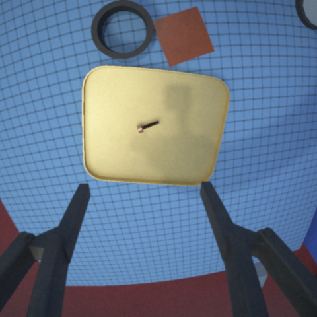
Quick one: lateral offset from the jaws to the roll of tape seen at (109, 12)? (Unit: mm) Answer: 53 mm left, more or less.
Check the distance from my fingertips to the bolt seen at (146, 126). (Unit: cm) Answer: About 28.7 cm from the bolt seen at (146, 126).
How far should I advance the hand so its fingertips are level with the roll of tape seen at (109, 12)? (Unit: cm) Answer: 26.6 cm from the fingertips.
